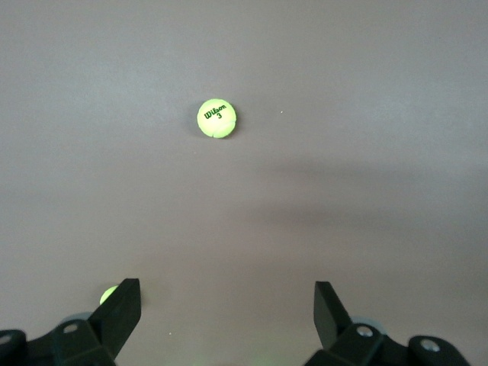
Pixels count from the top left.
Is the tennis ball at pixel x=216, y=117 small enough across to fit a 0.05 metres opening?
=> no
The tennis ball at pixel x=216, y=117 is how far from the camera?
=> 50.3 centimetres
